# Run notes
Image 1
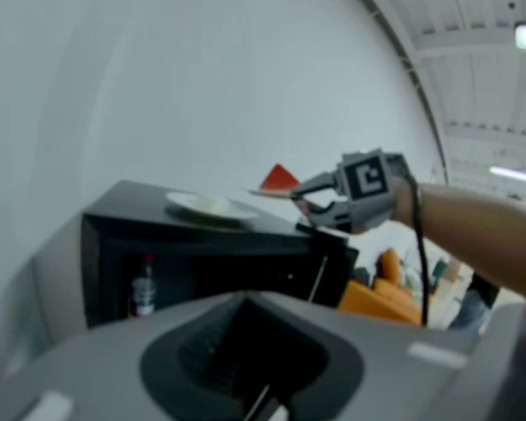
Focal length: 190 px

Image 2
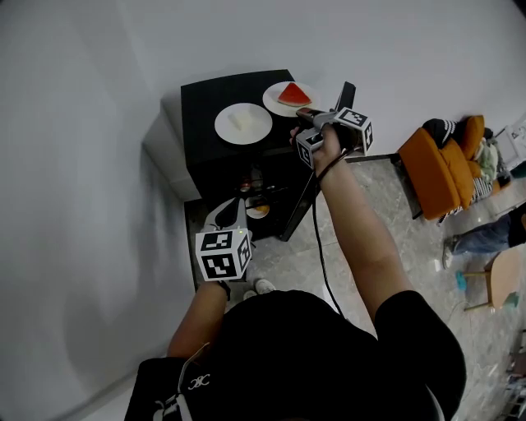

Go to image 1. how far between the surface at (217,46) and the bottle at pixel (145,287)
Around 76.8 cm, point to point.
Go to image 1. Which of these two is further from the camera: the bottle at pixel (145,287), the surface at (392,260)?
the surface at (392,260)
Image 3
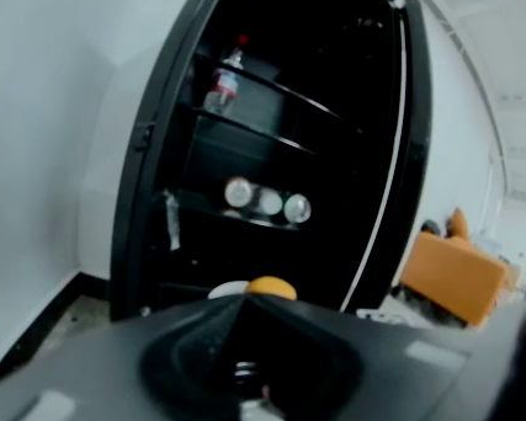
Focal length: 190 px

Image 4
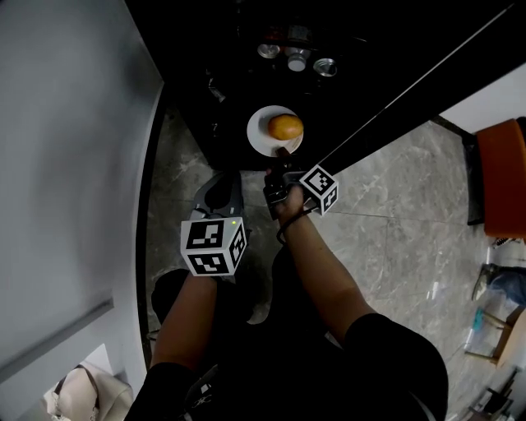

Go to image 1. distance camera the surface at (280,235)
That's 26.3 cm.
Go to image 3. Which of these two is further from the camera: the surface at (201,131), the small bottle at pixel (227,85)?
The surface at (201,131), I'd say.
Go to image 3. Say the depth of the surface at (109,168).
Around 41.8 cm.
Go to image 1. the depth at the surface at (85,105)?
Close to 31.4 cm.
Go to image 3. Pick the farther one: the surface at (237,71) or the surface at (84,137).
The surface at (84,137), by depth.
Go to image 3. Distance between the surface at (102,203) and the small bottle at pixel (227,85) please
Straight line: 47.1 cm.
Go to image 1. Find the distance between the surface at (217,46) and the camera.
It's about 48.1 cm away.
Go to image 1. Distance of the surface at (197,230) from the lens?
I'd estimate 18.7 cm.
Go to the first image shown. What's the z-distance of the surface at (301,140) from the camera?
The depth is 77.3 cm.
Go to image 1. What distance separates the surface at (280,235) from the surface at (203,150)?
It's about 42.5 cm.
